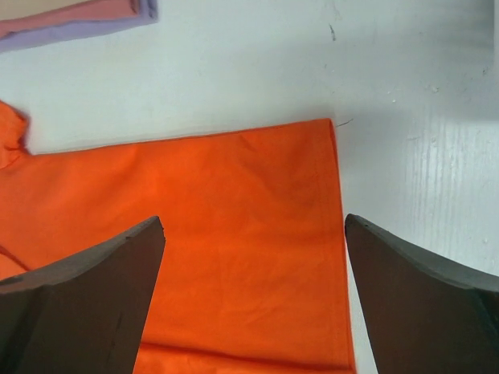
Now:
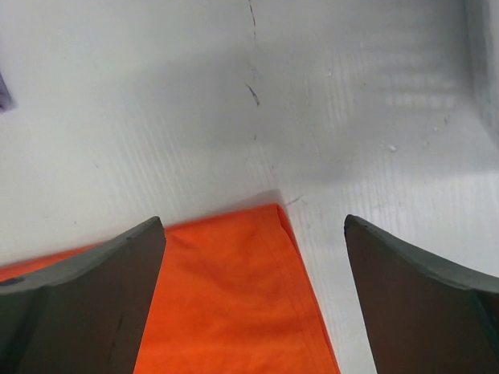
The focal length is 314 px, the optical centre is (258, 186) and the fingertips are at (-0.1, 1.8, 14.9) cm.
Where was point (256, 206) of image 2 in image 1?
[313, 119]
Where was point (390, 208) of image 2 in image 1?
[423, 142]
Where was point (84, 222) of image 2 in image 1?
[177, 119]
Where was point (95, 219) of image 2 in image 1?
[185, 117]
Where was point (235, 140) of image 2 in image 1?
[309, 65]
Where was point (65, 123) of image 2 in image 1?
[188, 37]
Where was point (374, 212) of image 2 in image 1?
[409, 144]
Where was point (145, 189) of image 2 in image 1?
[230, 98]
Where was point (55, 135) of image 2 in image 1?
[178, 45]
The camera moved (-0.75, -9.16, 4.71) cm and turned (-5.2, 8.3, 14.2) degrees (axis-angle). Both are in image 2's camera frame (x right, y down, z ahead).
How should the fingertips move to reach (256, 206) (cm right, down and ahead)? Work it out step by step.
Match in image 1: (313, 119)
Lens distortion: small
With the camera's turn undone = (313, 119) rotated by (5.2, -8.3, -14.2) degrees = (246, 84)
Disparity in y = 84 - 206 = -122 px
Pixels from centre = 84 - 186 = -102 px
Depth = (focal length · move down - pixels from centre · move ahead) / disparity = (314 · (-9.16) - (-102) · 4.71) / (-122) = (-2876.24 - (-480.42)) / (-122) = -2395.82 / (-122) = 19.6 cm
Right of the camera = (x - centre x) · depth / focal length = (256 - 258) · 19.6 / 314 = -0.1 cm
Down from the camera = (y - centre y) · depth / focal length = (206 - 186) · 19.6 / 314 = 1.2 cm
From the fingertips = (right, down, depth) - fingertips = (-0.1, 1.2, 19.6) - (-0.1, 1.8, 14.9) = (0.0, -0.6, 4.7) cm
Between the fingers? no
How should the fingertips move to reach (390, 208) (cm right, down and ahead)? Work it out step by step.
Match in image 1: (423, 142)
Lens distortion: small
With the camera's turn undone = (423, 142) rotated by (5.2, -8.3, -14.2) degrees = (354, 84)
Disparity in y = 84 - 208 = -124 px
Pixels from centre = 84 - 186 = -102 px
Depth = (focal length · move down - pixels from centre · move ahead) / disparity = (314 · (-9.16) - (-102) · 4.71) / (-124) = (-2876.24 - (-480.42)) / (-124) = -2395.82 / (-124) = 19.3 cm
Right of the camera = (x - centre x) · depth / focal length = (390 - 258) · 19.3 / 314 = 8.1 cm
Down from the camera = (y - centre y) · depth / focal length = (208 - 186) · 19.3 / 314 = 1.4 cm
From the fingertips = (right, down, depth) - fingertips = (8.1, 1.4, 19.3) - (-0.1, 1.8, 14.9) = (8.2, -0.4, 4.4) cm
Between the fingers? no
